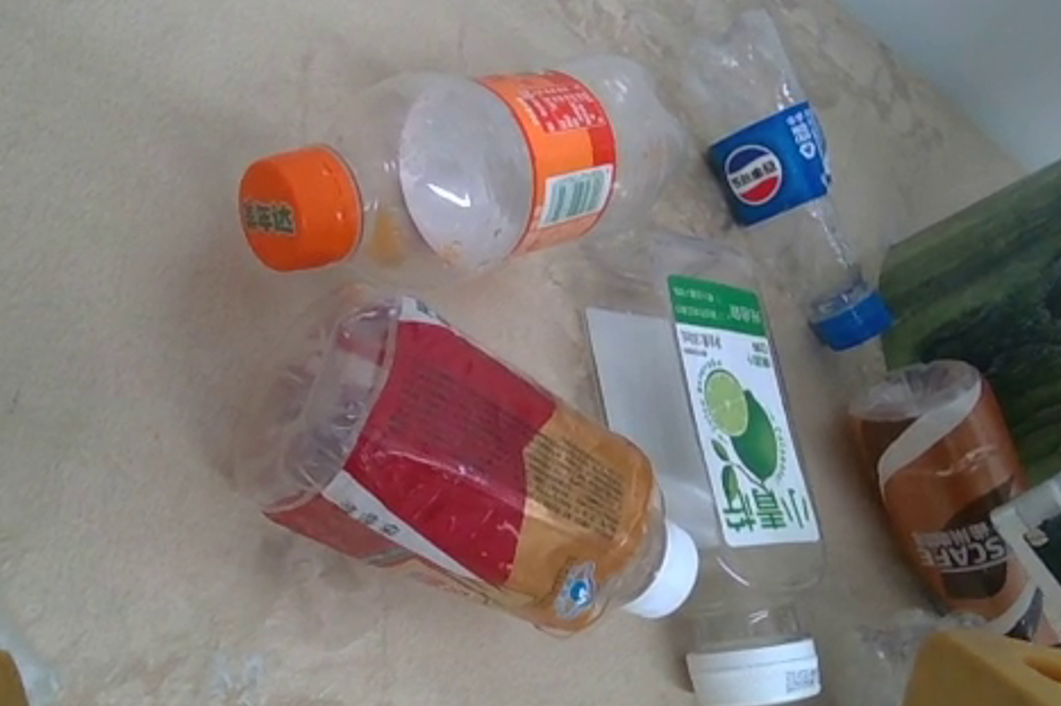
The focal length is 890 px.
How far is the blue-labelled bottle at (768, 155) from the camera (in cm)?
41.1
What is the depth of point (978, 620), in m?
0.39
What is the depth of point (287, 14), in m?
0.29
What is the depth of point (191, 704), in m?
0.21
